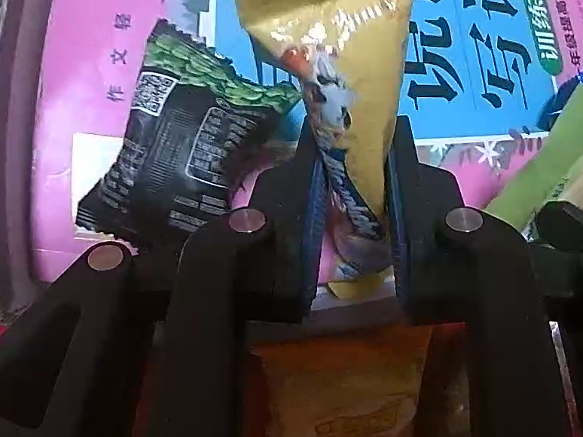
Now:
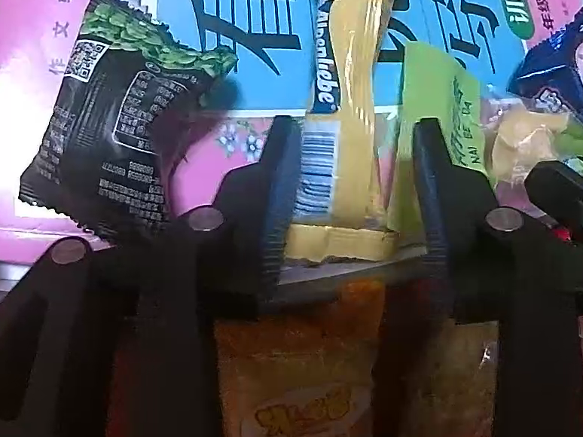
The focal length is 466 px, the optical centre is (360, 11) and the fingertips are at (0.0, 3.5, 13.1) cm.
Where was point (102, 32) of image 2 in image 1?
[168, 65]
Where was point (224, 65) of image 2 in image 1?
[289, 102]
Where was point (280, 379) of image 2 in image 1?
[340, 395]
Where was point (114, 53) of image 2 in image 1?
[184, 87]
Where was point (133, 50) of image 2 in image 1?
[201, 85]
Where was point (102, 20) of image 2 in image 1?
[165, 52]
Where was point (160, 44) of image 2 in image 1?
[225, 79]
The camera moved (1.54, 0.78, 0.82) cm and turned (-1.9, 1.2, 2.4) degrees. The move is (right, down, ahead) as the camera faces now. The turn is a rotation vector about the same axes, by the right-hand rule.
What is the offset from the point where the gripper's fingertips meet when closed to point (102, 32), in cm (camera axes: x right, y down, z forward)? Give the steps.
In image 1: (168, 65)
Lens distortion: too large to triangulate
Depth ≈ 11.7 cm
Right of the camera ≈ -7.3 cm
Down from the camera ≈ 0.6 cm
Offset = (right, down, depth) − fingertips = (-7.3, 0.6, 11.7) − (0.0, 3.5, 13.1) = (-7.3, -2.9, -1.4) cm
Would the fingertips close on that exact spot? no
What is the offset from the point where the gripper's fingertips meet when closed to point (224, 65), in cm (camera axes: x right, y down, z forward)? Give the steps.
In image 1: (289, 102)
Lens distortion: small
Without the rotation = (289, 102) rotated by (1.9, -1.2, -2.4) degrees = (283, 89)
Disparity in x = 283 − 224 = 59 px
Pixels from centre = 283 − 360 = -77 px
Depth = (focal length × move right − pixels from centre × move ahead) ÷ disparity = (466 × 1.54 − (-77) × 0.82) ÷ 59 = (717.64 − (-63.14)) ÷ 59 = 780.78 ÷ 59 = 13.2 cm
Right of the camera ≈ -4.0 cm
Down from the camera ≈ 1.6 cm
Offset = (right, down, depth) − fingertips = (-4.0, 1.6, 13.2) − (0.0, 3.5, 13.1) = (-4.0, -1.9, 0.1) cm
Would the fingertips close on that exact spot? maybe
